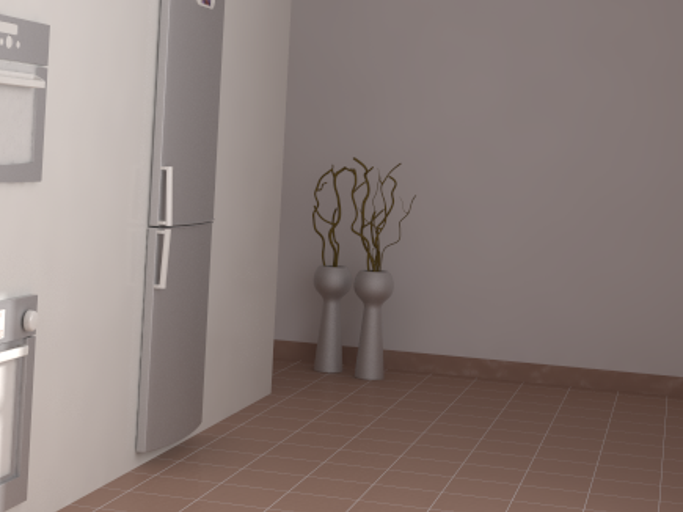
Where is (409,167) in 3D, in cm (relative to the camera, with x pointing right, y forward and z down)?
(36, 739, -47)

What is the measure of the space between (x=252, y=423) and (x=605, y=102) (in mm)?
2603

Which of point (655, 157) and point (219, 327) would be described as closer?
point (219, 327)

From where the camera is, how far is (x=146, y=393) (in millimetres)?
4903

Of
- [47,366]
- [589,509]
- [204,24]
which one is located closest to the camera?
[47,366]

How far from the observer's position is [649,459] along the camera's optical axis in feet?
18.4

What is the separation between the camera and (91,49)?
14.1ft

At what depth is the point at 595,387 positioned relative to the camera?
285 inches

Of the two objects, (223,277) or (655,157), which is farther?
(655,157)

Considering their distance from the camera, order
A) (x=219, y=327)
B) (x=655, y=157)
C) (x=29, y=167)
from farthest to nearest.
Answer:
(x=655, y=157) > (x=219, y=327) > (x=29, y=167)

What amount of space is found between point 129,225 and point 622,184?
325cm

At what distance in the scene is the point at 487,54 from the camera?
7255 mm

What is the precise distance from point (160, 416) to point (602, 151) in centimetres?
312

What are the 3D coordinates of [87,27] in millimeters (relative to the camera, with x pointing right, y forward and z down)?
(-788, 4241, -706)

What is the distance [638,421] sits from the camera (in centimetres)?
639

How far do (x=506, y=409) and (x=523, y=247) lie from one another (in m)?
1.08

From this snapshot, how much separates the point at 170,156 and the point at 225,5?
2.96 feet

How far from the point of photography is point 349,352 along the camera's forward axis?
24.7ft

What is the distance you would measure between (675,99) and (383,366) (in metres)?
2.05

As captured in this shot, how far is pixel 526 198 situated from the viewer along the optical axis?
7255 mm

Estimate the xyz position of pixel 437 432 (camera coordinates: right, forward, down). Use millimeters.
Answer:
(393, 5877, 723)

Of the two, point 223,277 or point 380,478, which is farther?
point 223,277

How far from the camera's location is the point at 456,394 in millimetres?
6805
